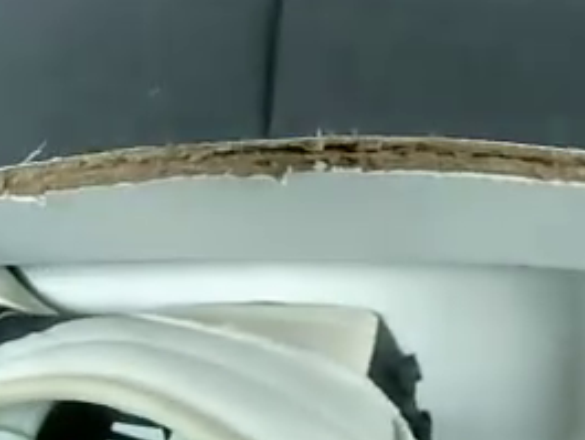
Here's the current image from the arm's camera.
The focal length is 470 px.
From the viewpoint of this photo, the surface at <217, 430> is 8.0 centimeters away.
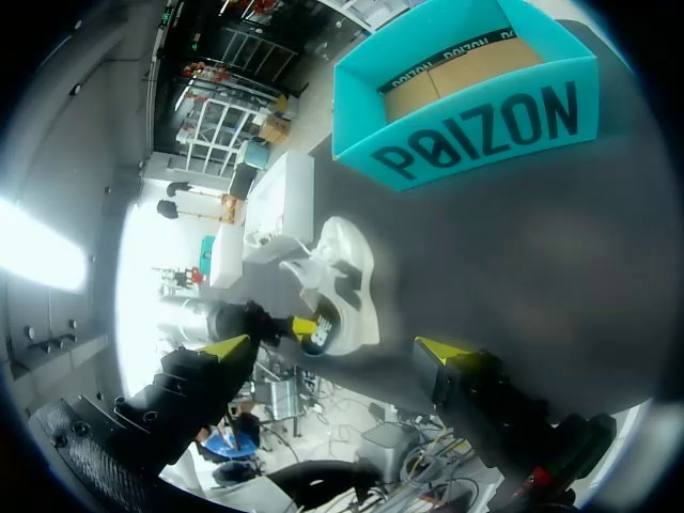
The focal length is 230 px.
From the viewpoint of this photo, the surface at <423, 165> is 30.7 centimeters away.
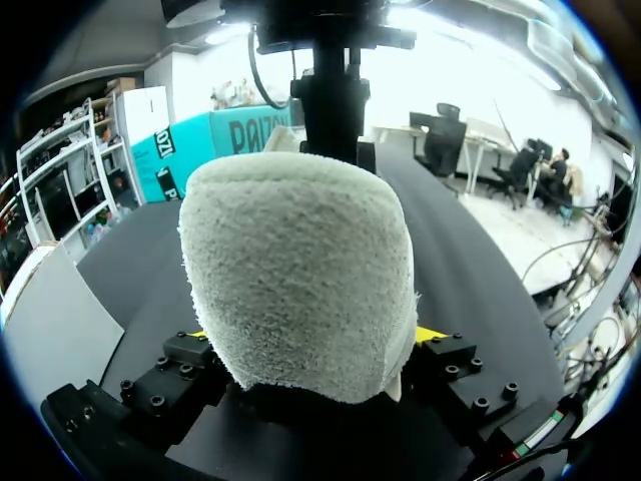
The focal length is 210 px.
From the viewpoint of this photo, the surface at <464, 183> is 261.8 centimeters away.
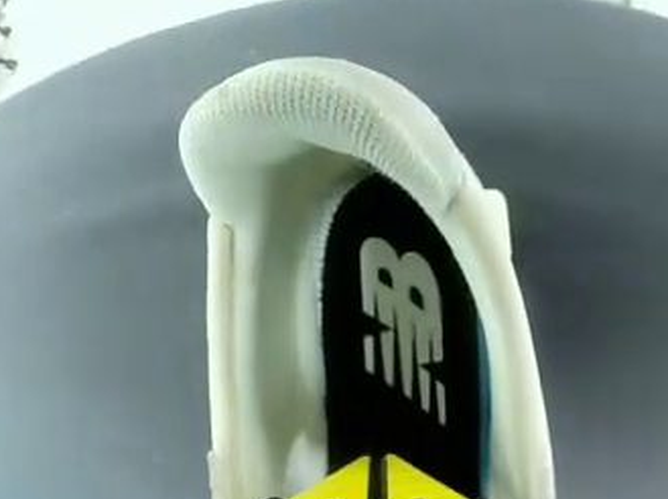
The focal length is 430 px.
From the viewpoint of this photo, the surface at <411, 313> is 12.5 centimeters away.
